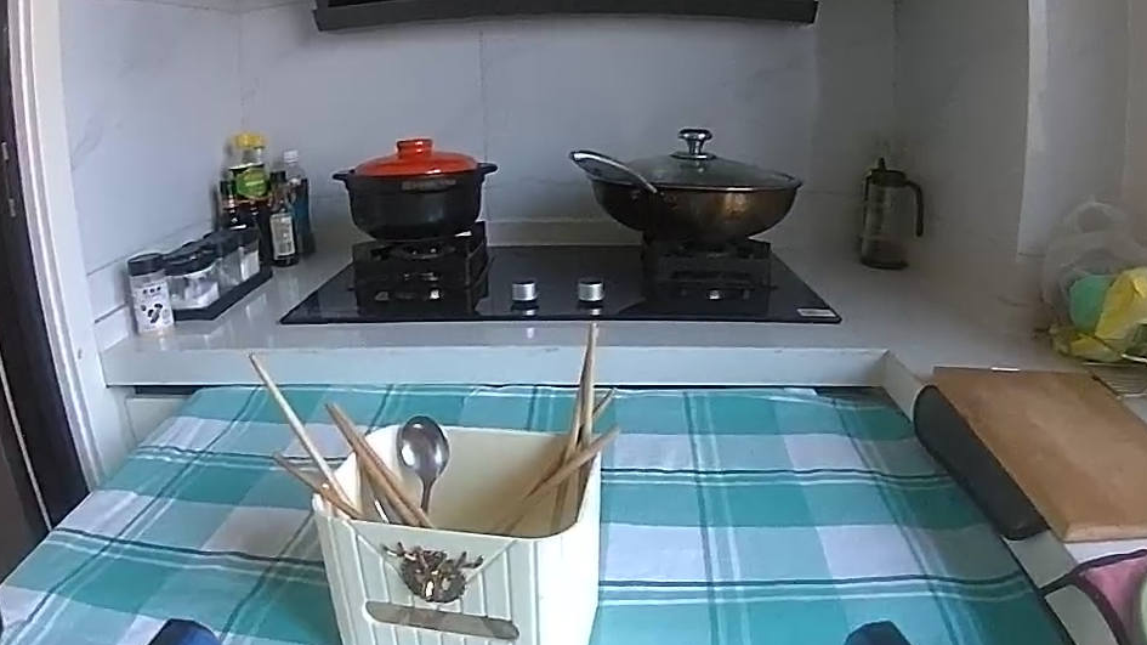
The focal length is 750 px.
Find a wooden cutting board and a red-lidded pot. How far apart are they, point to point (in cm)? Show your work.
Wooden cutting board: at (1063, 436), depth ≈ 55.5 cm
Red-lidded pot: at (409, 196), depth ≈ 105.0 cm
Offset across the image ≈ 73.9 cm
Depth offset = 105.0 - 55.5 = 49.5 cm
Total distance = sqrt(offset across the image^2 + depth offset^2) = sqrt(73.9^2 + 49.5^2) = 88.9 cm
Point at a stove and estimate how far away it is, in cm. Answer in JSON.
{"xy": [456, 278], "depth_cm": 110.1}
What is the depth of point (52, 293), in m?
0.816
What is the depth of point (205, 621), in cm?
50.9
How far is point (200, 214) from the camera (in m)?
1.192
